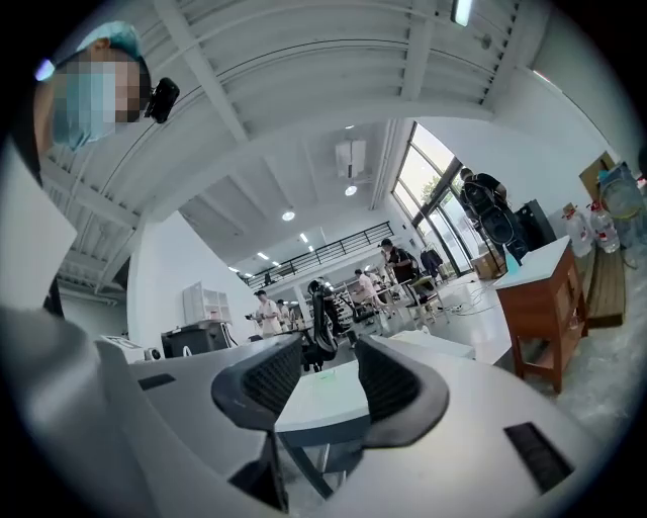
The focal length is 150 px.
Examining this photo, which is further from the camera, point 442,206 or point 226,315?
point 442,206

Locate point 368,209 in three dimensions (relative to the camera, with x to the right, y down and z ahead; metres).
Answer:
(2.109, -2.560, 7.365)

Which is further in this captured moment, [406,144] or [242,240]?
[242,240]

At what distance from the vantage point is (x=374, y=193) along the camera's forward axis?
635.8cm

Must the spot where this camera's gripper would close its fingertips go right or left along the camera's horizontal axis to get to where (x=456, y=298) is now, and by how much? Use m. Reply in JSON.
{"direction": "right", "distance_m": 2.443}

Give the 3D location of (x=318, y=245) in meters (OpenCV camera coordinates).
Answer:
(-0.376, -0.727, 7.273)

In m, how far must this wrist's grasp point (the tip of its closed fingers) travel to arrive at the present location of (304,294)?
6.879

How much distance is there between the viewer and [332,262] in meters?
6.679

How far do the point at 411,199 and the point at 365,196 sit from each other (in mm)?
2640

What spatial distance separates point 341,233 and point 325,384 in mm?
6959

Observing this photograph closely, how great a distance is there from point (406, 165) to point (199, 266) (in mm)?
7006

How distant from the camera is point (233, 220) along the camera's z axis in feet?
19.600

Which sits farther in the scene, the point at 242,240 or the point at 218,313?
the point at 242,240

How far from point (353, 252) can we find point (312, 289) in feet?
17.400

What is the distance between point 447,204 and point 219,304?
6.493 meters

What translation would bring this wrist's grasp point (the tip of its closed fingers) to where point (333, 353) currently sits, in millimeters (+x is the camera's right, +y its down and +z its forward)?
(71, 899, 1313)

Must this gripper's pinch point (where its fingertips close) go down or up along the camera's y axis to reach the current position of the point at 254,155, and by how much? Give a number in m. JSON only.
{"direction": "up", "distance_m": 1.092}

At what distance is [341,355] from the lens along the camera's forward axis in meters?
2.281

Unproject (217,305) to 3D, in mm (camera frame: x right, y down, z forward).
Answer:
(-2339, 957, 2805)

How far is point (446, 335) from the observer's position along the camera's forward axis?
1.357m

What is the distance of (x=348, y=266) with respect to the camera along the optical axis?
23.021 ft

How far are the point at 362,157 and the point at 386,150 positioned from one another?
0.916 meters

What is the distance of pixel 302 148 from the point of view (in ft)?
14.280

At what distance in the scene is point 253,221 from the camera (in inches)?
264.34

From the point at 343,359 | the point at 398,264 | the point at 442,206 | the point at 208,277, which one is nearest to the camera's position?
the point at 343,359

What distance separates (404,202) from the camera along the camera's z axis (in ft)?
19.011

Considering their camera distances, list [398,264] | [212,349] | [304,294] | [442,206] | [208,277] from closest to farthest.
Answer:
[212,349] → [398,264] → [208,277] → [442,206] → [304,294]
